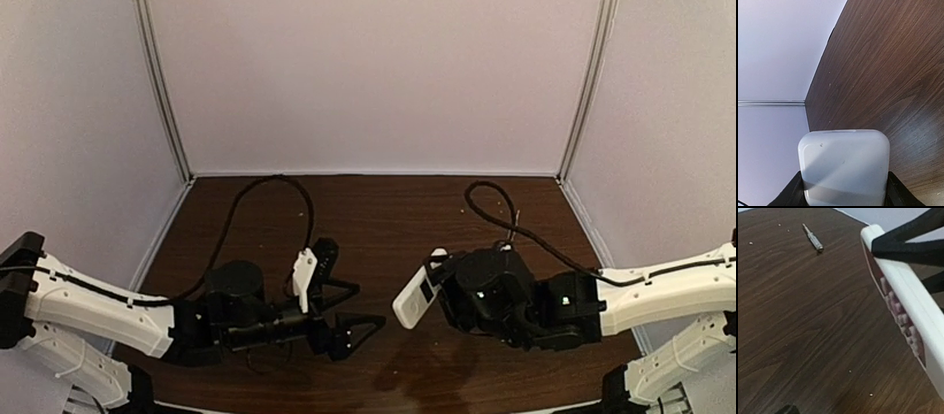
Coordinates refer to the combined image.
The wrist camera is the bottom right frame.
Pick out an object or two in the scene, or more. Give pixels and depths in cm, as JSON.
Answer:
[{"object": "slim silvery-grey cylinder", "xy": [812, 237], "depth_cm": 57.0}]

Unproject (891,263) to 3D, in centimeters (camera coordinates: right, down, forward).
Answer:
(3.1, -2.9, 15.4)

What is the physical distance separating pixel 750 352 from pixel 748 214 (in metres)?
0.441

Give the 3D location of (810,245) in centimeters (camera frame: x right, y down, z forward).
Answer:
(-7.1, -14.2, 55.9)

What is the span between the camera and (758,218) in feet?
2.038

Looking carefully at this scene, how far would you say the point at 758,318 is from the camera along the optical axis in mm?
378

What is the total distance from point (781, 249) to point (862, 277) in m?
0.182

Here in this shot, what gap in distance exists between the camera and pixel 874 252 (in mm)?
158

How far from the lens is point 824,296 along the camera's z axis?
1.444ft

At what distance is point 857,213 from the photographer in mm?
769

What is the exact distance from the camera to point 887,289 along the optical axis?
160 mm

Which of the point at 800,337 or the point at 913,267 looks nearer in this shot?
the point at 800,337

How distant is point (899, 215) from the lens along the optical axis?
0.686 meters

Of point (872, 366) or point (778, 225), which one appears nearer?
point (872, 366)

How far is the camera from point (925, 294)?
134mm

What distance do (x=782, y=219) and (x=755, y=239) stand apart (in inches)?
5.01

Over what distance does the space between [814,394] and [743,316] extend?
16.2cm

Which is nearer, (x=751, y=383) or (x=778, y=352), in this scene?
(x=751, y=383)
